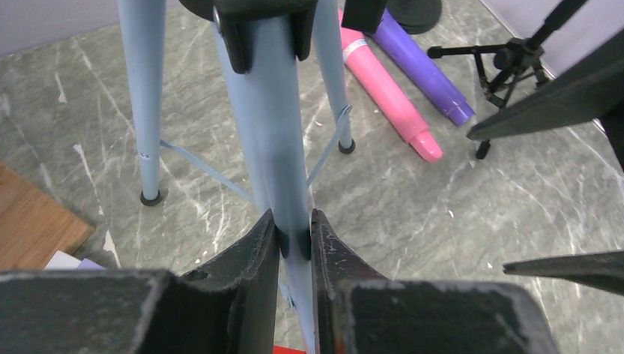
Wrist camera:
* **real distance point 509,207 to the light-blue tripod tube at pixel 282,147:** 37.7 cm
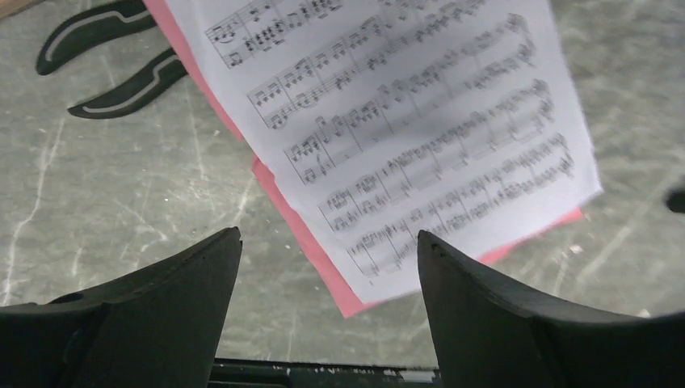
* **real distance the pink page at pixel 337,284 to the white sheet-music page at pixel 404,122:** 13.9 cm
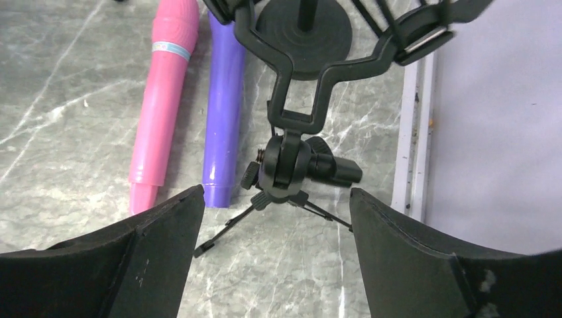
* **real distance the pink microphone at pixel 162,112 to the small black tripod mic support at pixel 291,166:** 21.7 cm
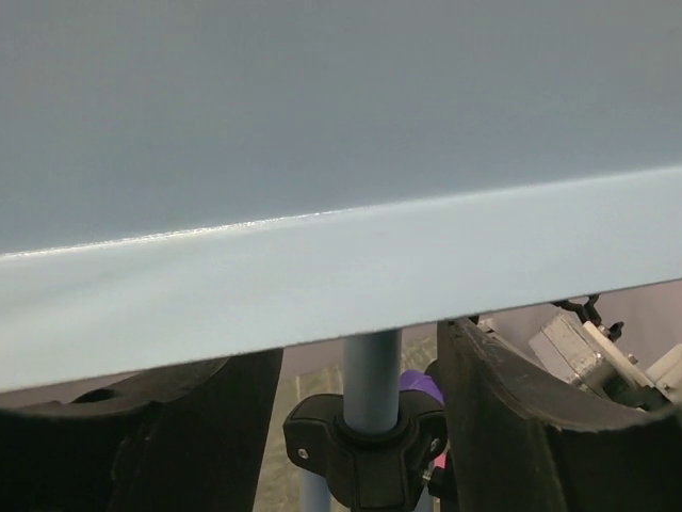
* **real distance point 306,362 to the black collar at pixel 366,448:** 55.1 cm
